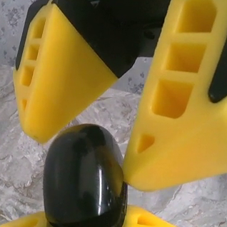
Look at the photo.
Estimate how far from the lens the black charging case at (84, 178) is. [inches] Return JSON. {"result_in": 2.8}
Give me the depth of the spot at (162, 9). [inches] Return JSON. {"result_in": 5.3}
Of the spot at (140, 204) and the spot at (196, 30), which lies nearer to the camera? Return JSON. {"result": "spot at (196, 30)"}
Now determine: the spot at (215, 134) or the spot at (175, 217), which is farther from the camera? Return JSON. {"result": "spot at (175, 217)"}
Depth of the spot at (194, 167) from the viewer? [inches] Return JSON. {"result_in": 3.4}
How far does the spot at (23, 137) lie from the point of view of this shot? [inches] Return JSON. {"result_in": 18.8}
